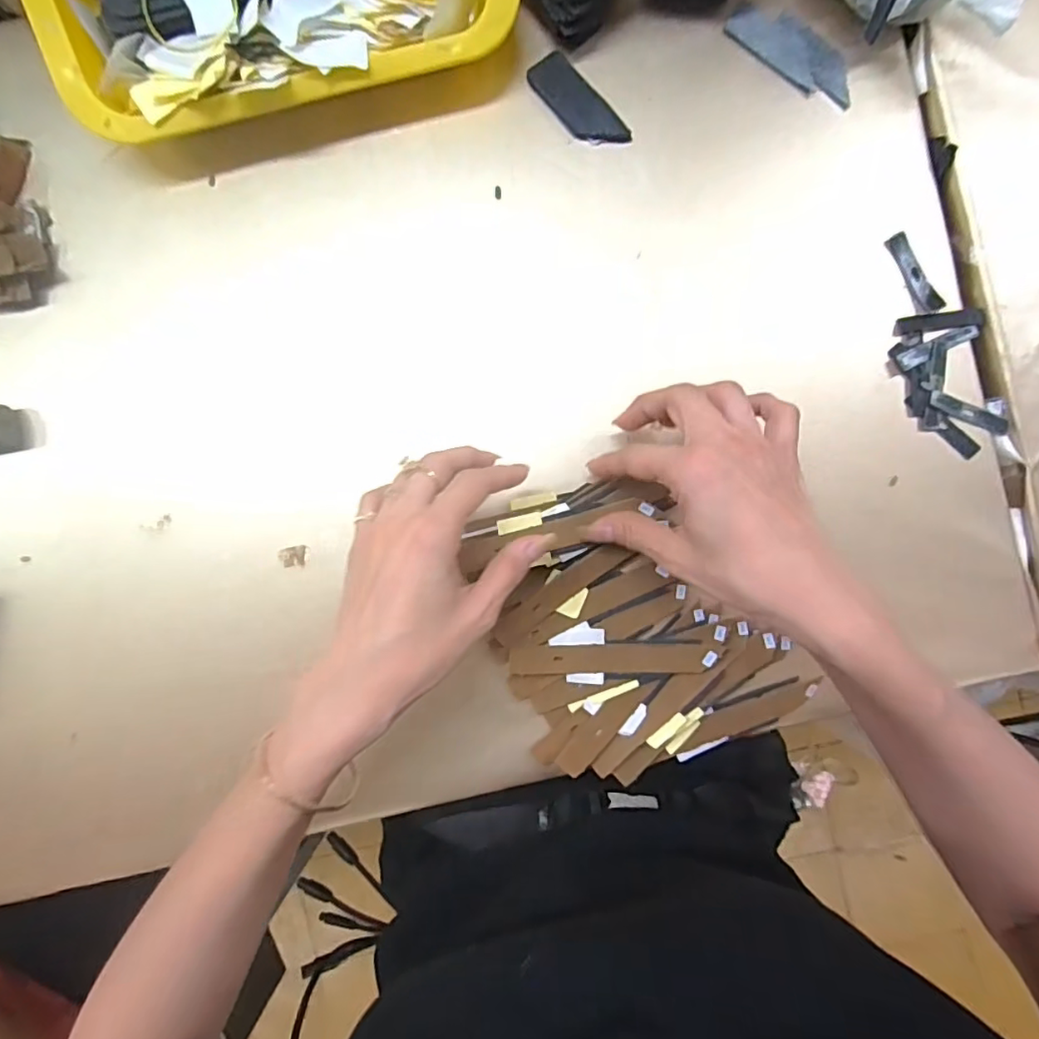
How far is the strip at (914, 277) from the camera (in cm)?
35.3
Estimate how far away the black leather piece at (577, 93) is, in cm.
35.0
